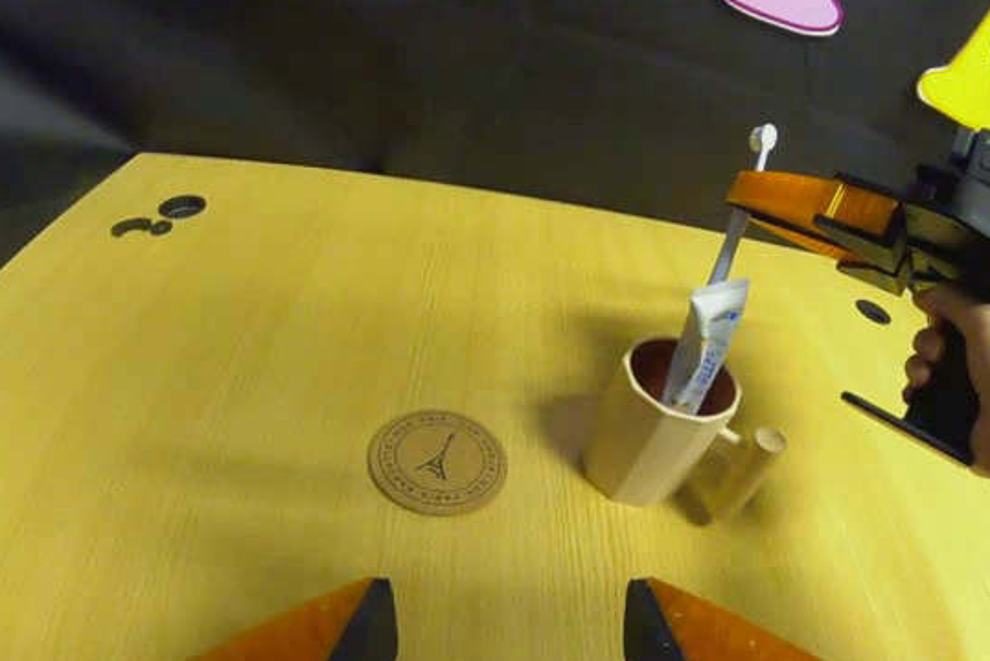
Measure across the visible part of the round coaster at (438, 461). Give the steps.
Actual span ≈ 8.6 cm
Edges: (368, 463), (506, 463)
Apparent span = 506 - 368 = 138 px
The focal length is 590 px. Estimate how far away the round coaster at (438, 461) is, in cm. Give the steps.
Distance = focal length · actual span / apparent span = 590 · 8.6 / 138 = 36.8 cm
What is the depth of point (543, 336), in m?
0.475
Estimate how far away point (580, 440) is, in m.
0.391
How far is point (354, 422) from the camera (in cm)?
36.3
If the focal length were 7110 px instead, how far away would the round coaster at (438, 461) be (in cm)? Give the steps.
Distance = focal length · actual span / apparent span = 7110 · 8.6 / 138 = 443.1 cm
